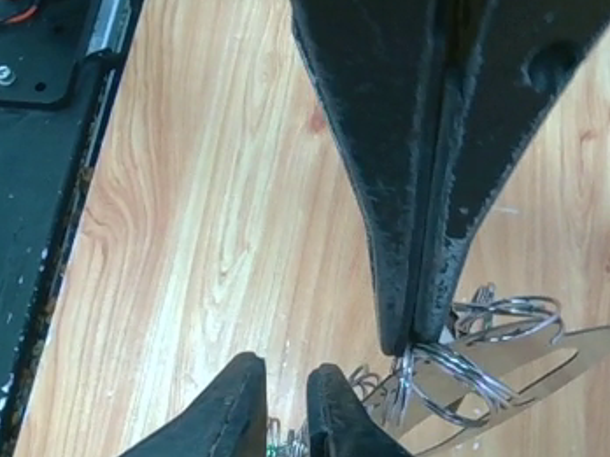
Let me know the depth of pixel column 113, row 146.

Judging by eye, pixel column 113, row 146 is 41.5 centimetres from the camera.

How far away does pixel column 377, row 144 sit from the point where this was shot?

Pixel column 377, row 144 sits 11.8 centimetres from the camera.

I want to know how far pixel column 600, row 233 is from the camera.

Pixel column 600, row 233 has a depth from the camera of 37.4 centimetres.

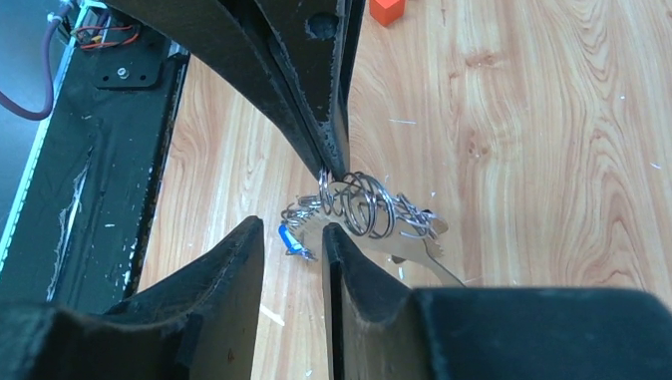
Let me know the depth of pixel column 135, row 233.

Judging by eye, pixel column 135, row 233 is 36.0 centimetres from the camera.

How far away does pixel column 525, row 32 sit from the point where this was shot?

Pixel column 525, row 32 sits 40.5 centimetres from the camera.

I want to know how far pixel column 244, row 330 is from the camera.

Pixel column 244, row 330 has a depth from the camera of 11.4 centimetres.

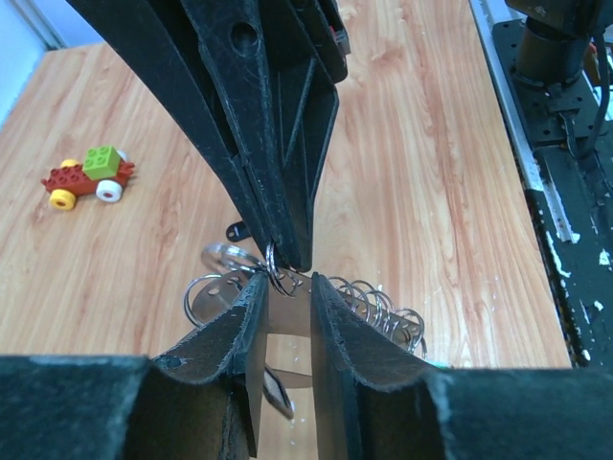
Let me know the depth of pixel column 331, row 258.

Judging by eye, pixel column 331, row 258 is 39.7 centimetres from the camera.

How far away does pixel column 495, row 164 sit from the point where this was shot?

Pixel column 495, row 164 sits 41.9 centimetres from the camera.

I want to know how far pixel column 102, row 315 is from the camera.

Pixel column 102, row 315 has a depth from the camera of 41.2 centimetres.

